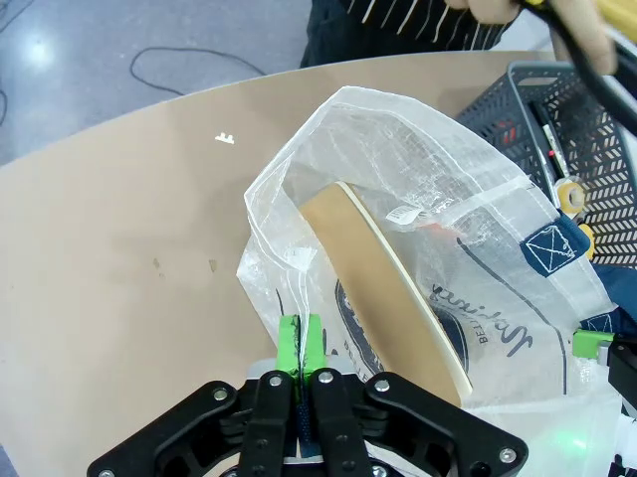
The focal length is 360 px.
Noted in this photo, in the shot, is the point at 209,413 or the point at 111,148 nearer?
the point at 209,413

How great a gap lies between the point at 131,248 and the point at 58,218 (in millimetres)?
100

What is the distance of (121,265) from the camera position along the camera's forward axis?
1.114 feet

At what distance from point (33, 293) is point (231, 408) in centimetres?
36.6

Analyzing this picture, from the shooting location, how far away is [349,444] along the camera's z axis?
0.246 feet

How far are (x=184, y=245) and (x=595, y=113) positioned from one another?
551 mm

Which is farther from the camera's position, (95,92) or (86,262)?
(95,92)

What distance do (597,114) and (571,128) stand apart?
0.061m

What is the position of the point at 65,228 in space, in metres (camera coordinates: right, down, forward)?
(-0.277, -0.017, 0.327)

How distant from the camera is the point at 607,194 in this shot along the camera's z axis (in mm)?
392

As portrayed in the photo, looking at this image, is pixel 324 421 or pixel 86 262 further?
pixel 86 262

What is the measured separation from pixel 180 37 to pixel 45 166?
1.202 m

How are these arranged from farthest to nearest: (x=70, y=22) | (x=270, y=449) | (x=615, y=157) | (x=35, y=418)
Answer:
(x=70, y=22) → (x=615, y=157) → (x=35, y=418) → (x=270, y=449)

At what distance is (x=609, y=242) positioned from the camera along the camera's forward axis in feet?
1.329

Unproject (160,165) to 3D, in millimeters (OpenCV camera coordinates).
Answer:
(-168, -84, 355)

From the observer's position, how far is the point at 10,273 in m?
0.307

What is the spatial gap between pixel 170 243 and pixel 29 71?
154.2 centimetres

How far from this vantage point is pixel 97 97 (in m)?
1.147

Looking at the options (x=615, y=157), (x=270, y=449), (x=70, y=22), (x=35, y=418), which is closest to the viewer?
(x=270, y=449)

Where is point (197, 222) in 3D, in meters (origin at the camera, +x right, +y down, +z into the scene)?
(-0.125, -0.022, 0.360)

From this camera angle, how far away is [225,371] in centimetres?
35.5

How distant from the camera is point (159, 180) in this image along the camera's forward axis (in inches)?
13.94

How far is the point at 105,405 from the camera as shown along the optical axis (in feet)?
1.057
